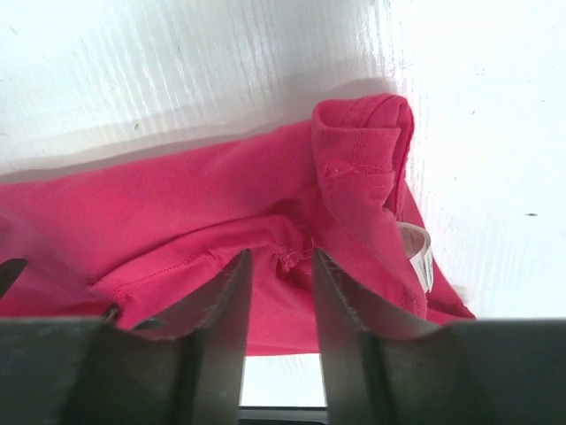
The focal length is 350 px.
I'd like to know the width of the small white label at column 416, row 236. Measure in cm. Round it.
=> Best guess: 1 cm.
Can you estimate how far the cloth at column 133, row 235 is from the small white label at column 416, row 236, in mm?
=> Straight line: 143 mm.
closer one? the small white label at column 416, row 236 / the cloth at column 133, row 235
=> The small white label is closer to the camera.
